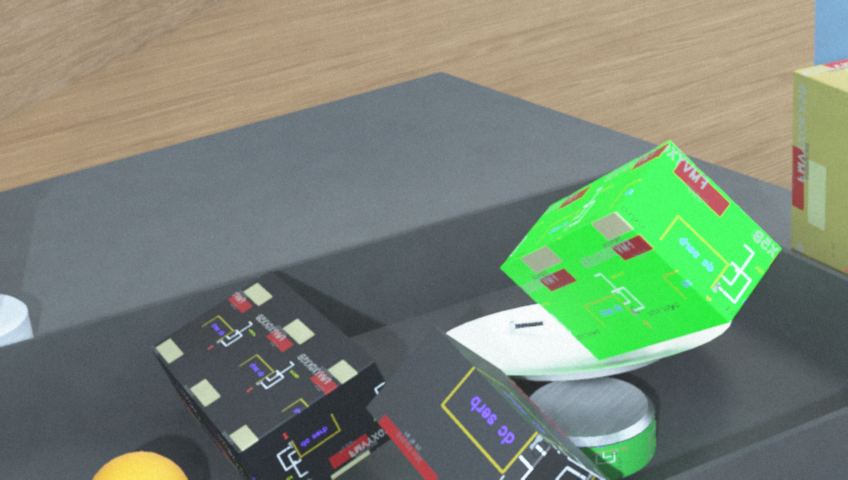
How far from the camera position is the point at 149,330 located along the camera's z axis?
3.301ft

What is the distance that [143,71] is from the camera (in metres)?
4.340

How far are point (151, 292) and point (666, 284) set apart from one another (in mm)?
548

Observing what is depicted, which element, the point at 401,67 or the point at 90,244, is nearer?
the point at 90,244

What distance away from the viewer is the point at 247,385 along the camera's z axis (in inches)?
35.25

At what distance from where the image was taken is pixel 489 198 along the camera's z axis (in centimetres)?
134.0

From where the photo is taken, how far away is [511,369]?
0.952 metres

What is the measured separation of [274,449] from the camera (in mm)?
851

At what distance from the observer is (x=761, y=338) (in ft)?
3.369

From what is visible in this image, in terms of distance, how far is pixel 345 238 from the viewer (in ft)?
4.201

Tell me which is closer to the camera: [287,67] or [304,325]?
[304,325]

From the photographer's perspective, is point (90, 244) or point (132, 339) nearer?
point (132, 339)

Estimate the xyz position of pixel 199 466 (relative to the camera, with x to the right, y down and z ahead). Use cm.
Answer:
(-14.9, 15.0, 93.3)

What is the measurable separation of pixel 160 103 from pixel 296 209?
107.97 inches

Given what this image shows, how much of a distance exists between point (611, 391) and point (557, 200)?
10.65 inches

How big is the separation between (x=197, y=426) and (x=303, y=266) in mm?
146

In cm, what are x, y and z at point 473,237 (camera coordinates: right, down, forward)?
(3.9, -0.2, 111.4)
